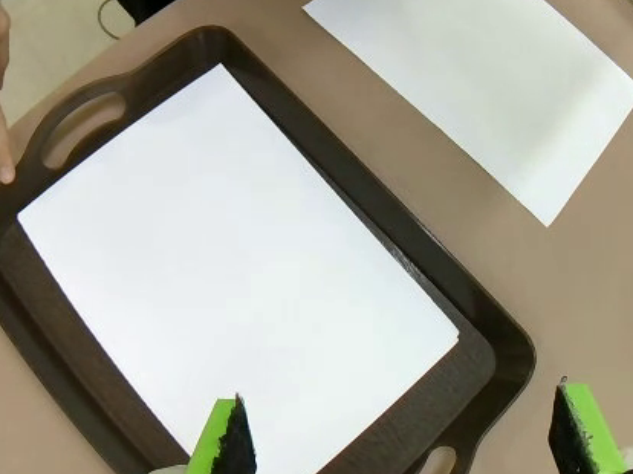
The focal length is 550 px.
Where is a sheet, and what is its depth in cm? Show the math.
Location: (198, 243)
Edge pixels: (128, 378), (335, 194)
Span in pixels = sqrt((335 - 128)^2 + (378 - 194)^2) = 277 px
True span: about 21.3 cm
Depth = focal length * true span / span in pixels = 550 * 21.3 / 277 = 42.3 cm
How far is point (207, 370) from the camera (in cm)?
38.4
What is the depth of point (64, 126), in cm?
39.1
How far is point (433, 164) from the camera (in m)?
0.463
